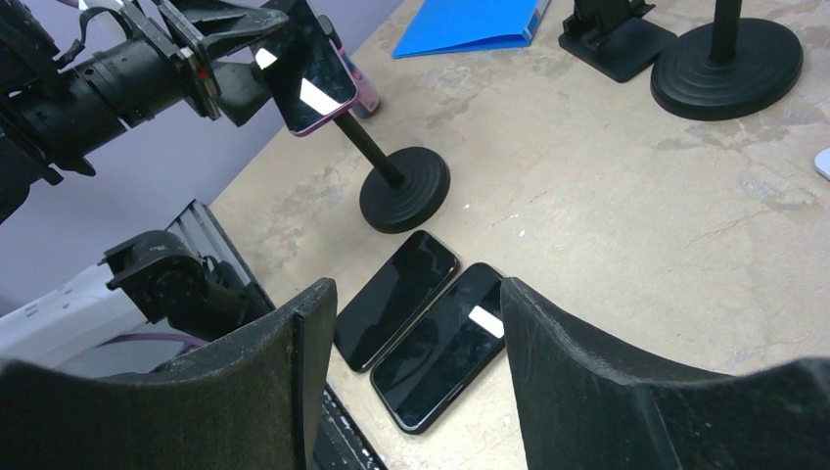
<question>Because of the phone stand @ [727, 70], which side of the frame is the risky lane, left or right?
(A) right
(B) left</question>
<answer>A</answer>
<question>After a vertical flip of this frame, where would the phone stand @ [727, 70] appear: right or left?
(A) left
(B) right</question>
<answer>B</answer>
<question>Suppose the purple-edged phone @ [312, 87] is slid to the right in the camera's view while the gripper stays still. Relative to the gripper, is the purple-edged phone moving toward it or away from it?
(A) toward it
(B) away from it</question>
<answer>A</answer>
